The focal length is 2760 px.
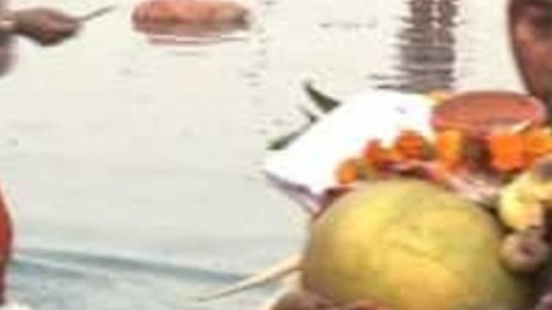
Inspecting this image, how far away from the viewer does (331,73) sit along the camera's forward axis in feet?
35.6

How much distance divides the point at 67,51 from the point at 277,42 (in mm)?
1024

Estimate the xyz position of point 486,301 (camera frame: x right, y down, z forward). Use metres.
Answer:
(0.22, 0.15, 2.91)

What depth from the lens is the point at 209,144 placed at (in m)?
9.05

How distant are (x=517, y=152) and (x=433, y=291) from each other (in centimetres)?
23

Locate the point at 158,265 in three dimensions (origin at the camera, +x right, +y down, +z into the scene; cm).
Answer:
(-30, 29, 713)

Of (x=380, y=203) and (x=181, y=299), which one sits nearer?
(x=380, y=203)

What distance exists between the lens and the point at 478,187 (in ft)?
10.0

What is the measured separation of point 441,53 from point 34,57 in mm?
1752

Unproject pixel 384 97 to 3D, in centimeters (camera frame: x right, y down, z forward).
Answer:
(13, -7, 321)

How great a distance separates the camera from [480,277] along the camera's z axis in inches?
115

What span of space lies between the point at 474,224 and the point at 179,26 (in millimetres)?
9258

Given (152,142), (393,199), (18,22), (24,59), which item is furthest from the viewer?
(24,59)

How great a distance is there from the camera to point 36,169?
851cm

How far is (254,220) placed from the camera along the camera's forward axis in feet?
25.4

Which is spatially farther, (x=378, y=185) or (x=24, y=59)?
(x=24, y=59)

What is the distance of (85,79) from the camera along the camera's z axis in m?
10.5

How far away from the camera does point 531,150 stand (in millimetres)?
3041

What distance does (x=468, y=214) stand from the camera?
9.76ft

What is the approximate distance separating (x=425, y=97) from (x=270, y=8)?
32.8ft

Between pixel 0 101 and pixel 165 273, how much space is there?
9.59ft

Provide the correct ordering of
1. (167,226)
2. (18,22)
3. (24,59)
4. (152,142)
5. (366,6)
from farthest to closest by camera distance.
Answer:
1. (366,6)
2. (24,59)
3. (152,142)
4. (167,226)
5. (18,22)

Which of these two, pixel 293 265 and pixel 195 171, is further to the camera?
pixel 195 171
